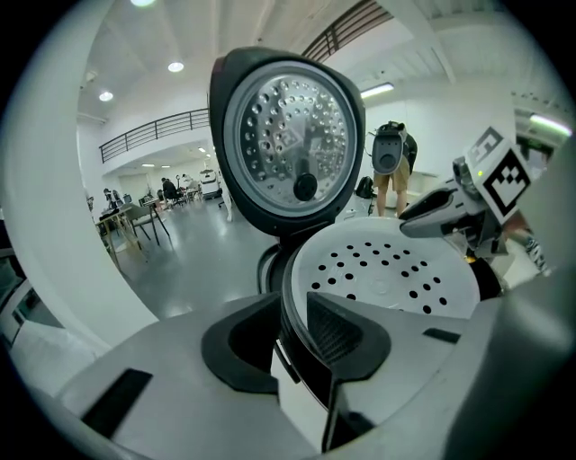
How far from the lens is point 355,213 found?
7.192 ft

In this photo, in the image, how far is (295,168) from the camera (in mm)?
193

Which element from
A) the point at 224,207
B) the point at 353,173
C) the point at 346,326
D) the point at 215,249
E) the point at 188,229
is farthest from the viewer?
the point at 224,207

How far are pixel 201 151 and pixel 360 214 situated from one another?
17.866ft

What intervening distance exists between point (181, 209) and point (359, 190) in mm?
4836

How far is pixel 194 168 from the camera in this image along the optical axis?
4.092 m

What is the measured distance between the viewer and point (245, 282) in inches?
43.44

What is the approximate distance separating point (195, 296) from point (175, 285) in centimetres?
33.0

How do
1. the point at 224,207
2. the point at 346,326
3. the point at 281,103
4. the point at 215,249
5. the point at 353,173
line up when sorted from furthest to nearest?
the point at 224,207
the point at 215,249
the point at 353,173
the point at 281,103
the point at 346,326

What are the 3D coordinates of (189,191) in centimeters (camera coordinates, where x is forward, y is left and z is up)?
(392.2, 348.4, 124.7)

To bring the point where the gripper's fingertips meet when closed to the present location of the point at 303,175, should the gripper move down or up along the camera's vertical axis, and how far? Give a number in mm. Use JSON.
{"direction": "up", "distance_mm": 136}

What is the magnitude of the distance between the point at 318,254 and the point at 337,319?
0.355ft

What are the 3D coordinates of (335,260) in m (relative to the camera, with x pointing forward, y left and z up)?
(0.184, -0.062, -0.045)

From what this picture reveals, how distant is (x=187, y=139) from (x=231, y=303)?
6.006 m

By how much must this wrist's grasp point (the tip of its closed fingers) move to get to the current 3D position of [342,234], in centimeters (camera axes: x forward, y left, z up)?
(9.6, -7.2, 4.3)

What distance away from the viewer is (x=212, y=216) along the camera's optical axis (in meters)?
2.575

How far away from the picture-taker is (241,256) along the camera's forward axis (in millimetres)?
1428

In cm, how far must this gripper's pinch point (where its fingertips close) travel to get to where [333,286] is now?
6.5

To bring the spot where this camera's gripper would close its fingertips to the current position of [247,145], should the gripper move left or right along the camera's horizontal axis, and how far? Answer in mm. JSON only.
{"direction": "left", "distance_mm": 60}

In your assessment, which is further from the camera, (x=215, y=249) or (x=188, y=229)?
(x=188, y=229)

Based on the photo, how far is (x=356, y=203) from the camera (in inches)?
105.26

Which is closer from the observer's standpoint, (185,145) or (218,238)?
(218,238)

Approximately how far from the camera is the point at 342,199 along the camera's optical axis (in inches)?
10.15

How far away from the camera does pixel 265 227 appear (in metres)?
0.192

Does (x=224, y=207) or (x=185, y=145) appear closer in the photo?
(x=224, y=207)

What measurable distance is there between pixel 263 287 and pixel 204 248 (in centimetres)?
179.8

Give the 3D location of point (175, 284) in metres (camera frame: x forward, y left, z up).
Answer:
(1.045, 1.153, -0.559)
